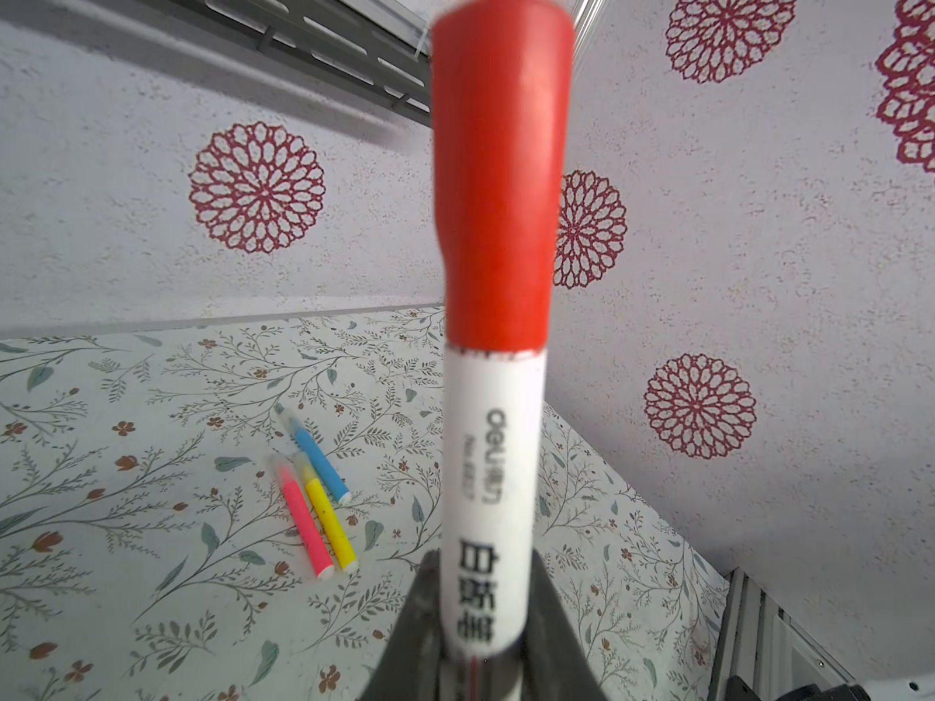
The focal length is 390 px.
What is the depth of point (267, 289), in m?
0.618
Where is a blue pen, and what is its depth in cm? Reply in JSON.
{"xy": [286, 417], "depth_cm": 47.2}
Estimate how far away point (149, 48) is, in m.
0.375
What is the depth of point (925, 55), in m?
0.457
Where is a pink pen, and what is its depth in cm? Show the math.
Pixel: (286, 475)
Endpoints: (277, 453), (327, 576)
Apparent size = sqrt((327 - 277)^2 + (576 - 453)^2) = 133 px
Real size: about 13.7 cm
Depth = focal length * real size / apparent size = 390 * 13.7 / 133 = 40.2 cm
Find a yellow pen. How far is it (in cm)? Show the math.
Pixel: (340, 544)
Endpoints: (300, 453), (352, 570)
Apparent size = sqrt((352 - 300)^2 + (570 - 453)^2) = 128 px
Real size: about 13.2 cm
Depth = focal length * real size / apparent size = 390 * 13.2 / 128 = 40.2 cm
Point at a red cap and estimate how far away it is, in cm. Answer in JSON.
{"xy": [500, 42], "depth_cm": 4.4}
